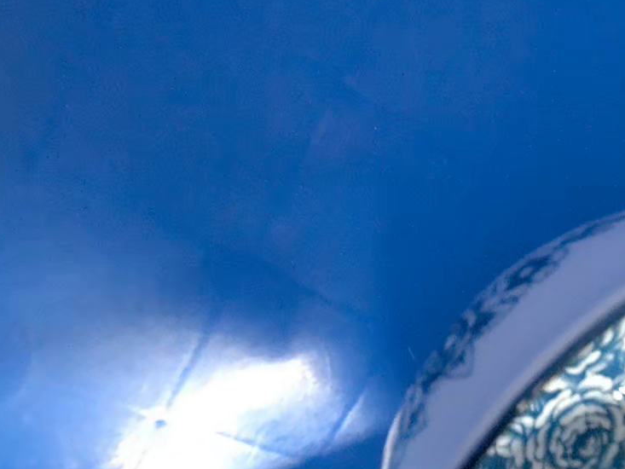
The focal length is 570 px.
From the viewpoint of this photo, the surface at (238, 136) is 0.107 m away.
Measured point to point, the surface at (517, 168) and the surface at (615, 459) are 0.073 m apart.
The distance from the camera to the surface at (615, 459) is 0.127 m.
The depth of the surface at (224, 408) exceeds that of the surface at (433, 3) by 0.022 m.
